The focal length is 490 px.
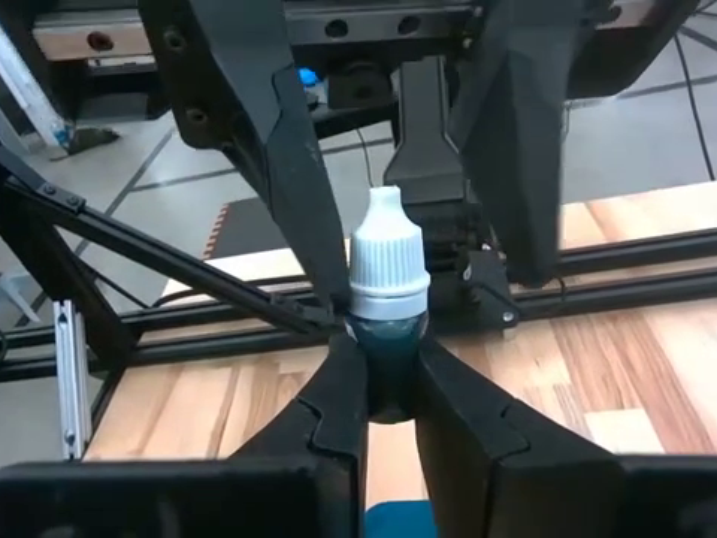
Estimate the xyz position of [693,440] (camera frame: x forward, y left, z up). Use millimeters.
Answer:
(353, -241, -123)

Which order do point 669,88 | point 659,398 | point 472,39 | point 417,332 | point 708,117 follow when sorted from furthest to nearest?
point 669,88
point 708,117
point 659,398
point 472,39
point 417,332

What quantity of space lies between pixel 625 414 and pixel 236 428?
0.327 m

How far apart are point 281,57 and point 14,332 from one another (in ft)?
2.201

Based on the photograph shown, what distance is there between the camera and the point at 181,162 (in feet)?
10.732

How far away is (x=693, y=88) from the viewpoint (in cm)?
264.7

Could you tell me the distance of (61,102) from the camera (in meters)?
0.130

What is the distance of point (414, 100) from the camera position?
1.302 ft

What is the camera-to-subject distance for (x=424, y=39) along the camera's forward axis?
0.141 metres

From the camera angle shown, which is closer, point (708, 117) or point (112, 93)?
point (112, 93)

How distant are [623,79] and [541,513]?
0.527 feet

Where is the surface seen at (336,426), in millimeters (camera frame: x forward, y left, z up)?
(66, 3, -22)

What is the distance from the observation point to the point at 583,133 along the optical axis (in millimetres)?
2531

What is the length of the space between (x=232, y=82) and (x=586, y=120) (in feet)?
9.539

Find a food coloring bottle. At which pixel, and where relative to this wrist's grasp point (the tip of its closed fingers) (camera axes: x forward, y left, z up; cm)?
(387, 277), offset (-1.6, 0.1, 1.8)

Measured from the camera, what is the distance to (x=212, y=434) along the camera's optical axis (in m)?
0.442

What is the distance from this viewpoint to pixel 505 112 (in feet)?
0.372
